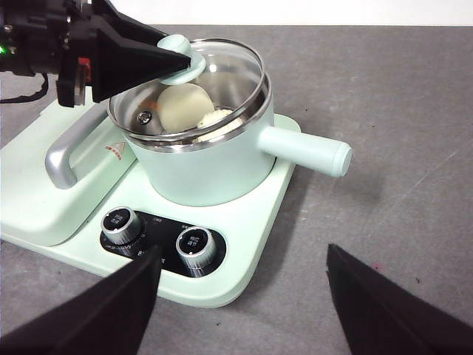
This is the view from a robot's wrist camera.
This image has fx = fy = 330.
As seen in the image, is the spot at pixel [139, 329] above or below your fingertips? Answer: below
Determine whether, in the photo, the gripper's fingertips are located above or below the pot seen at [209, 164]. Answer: below
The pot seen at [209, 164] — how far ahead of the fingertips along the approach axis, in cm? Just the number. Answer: 18.0
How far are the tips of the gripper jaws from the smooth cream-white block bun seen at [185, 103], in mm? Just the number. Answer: 270
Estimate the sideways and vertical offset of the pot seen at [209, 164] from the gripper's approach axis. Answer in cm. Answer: left: 3.0; down: 2.7
